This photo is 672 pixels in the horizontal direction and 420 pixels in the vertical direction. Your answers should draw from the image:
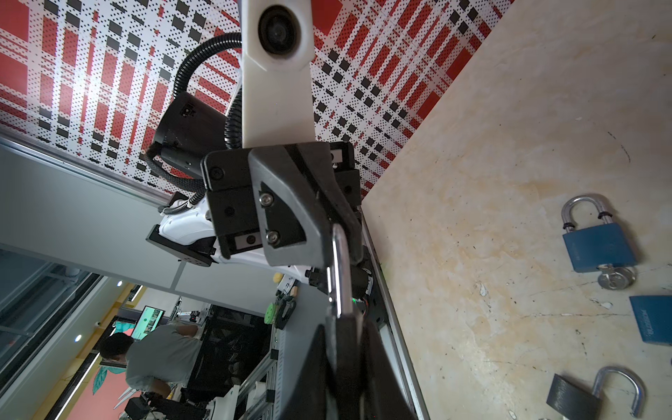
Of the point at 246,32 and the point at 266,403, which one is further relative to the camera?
the point at 266,403

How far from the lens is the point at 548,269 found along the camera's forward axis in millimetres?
276

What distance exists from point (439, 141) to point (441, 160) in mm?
57

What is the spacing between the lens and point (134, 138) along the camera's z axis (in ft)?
1.998

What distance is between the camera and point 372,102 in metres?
0.641

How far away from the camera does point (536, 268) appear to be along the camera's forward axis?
0.285m

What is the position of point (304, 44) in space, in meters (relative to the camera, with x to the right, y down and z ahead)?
(-0.019, -0.078, 0.123)

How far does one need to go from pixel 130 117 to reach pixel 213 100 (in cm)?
21.0

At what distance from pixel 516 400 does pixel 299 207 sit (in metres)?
0.325

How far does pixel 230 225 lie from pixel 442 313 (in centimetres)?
34.5

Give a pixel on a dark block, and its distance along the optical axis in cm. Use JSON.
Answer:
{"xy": [348, 320], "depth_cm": 7.2}

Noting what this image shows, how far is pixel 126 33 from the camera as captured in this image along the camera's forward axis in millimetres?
500

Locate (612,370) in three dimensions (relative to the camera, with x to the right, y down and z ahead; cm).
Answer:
(24.1, 13.7, 20.8)

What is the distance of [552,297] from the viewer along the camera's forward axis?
262 mm

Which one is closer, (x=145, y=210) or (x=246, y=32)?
(x=246, y=32)

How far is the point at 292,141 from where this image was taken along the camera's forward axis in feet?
0.523

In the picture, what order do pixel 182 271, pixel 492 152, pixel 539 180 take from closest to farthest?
pixel 539 180 < pixel 492 152 < pixel 182 271

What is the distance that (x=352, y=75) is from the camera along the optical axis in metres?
0.601
